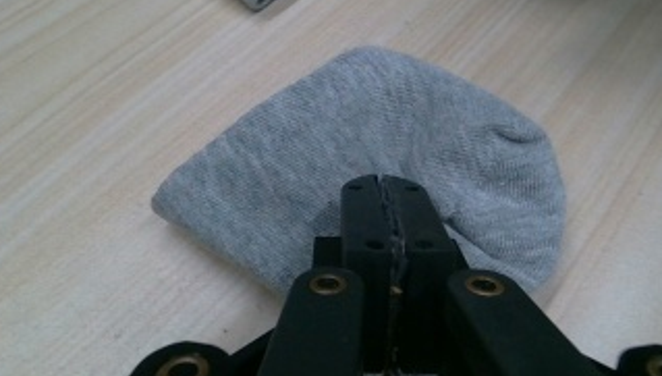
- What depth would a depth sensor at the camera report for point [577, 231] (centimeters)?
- approx. 11.7 cm
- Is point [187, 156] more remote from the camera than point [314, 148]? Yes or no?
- yes
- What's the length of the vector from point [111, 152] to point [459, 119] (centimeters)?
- approx. 9.8 cm
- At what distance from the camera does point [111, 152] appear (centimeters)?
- approx. 13.2 cm
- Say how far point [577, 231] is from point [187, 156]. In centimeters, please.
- approx. 10.9 cm
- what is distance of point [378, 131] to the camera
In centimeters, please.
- approx. 10.4 cm
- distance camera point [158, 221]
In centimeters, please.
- approx. 12.1 cm
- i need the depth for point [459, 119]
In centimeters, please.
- approx. 10.3 cm
